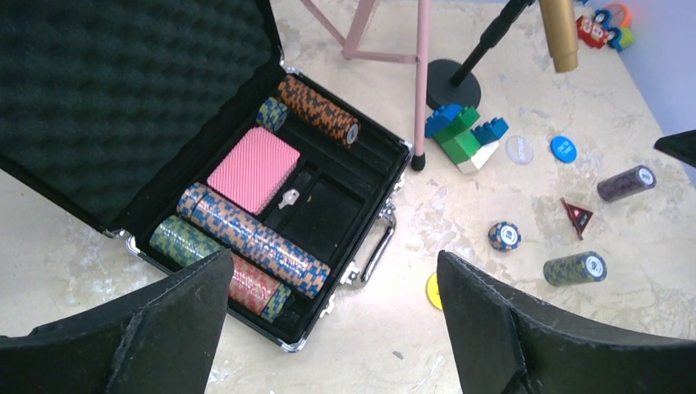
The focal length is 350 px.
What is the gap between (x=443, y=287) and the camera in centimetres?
13.7

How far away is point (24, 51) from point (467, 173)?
0.498 metres

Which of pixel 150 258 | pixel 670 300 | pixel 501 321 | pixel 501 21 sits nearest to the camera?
pixel 501 321

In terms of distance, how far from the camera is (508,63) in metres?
0.646

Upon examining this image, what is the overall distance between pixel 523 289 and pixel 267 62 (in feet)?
1.522

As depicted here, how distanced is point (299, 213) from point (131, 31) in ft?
0.802

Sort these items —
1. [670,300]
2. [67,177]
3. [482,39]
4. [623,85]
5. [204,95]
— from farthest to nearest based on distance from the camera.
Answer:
[623,85]
[670,300]
[482,39]
[204,95]
[67,177]

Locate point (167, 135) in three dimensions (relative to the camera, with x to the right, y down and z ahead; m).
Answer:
(-0.197, -0.068, 0.372)

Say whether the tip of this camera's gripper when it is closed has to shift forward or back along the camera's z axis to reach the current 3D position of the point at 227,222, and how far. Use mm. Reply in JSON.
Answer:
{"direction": "forward", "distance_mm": 223}

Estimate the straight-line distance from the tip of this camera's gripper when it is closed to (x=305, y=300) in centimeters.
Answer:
25.3

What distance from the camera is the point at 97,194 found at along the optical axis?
32.1 cm

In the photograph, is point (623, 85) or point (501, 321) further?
point (623, 85)

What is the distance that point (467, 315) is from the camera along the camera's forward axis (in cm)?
11.0

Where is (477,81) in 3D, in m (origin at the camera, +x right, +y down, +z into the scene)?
(0.207, -0.198, 0.587)

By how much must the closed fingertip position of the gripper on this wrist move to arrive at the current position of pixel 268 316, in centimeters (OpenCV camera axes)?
(-7.8, 9.4, 20.8)

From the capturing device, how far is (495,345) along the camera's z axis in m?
0.089

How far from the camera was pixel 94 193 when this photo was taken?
0.319m

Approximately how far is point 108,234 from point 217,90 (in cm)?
19.3

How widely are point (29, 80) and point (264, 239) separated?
22.4 centimetres

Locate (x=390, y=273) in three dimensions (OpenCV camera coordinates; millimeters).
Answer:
(47, 93, 448)

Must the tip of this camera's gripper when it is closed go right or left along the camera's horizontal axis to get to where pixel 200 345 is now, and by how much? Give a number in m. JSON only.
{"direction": "left", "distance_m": 0.042}

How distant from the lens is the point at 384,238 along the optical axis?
0.453 metres

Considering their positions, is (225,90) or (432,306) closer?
(225,90)

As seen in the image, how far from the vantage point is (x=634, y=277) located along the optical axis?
0.550m

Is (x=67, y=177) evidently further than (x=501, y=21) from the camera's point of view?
No

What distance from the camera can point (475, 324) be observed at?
0.337ft

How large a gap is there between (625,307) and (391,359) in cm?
38.5
